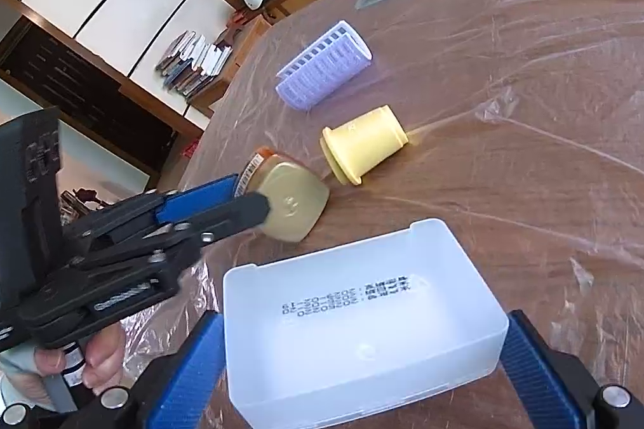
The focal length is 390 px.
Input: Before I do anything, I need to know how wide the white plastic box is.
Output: 0.053 m
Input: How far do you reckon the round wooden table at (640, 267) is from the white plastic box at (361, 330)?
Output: 0.101 m
